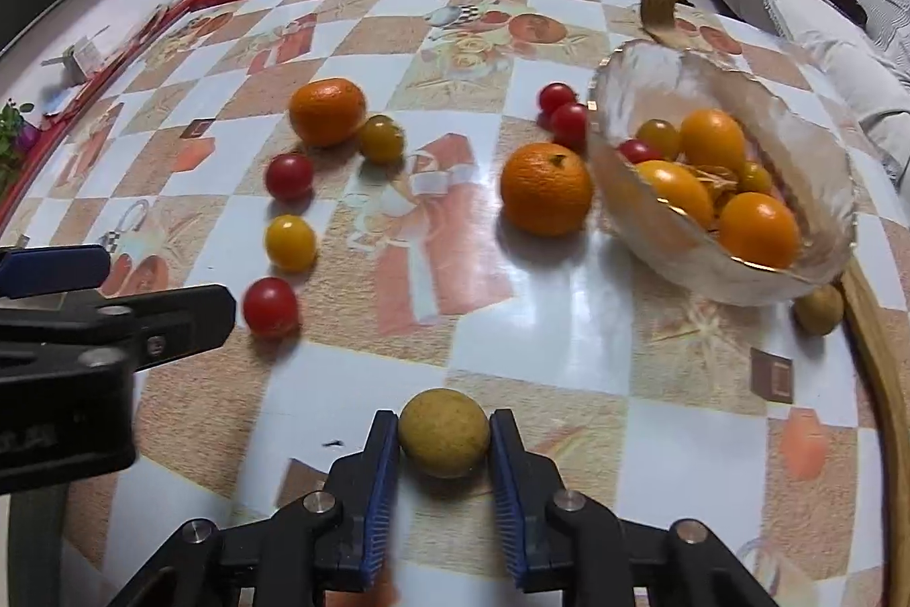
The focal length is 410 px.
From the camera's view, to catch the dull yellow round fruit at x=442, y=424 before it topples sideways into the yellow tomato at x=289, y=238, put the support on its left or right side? left
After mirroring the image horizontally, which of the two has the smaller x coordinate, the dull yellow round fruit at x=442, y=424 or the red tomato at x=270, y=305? the dull yellow round fruit
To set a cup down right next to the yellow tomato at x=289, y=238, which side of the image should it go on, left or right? left
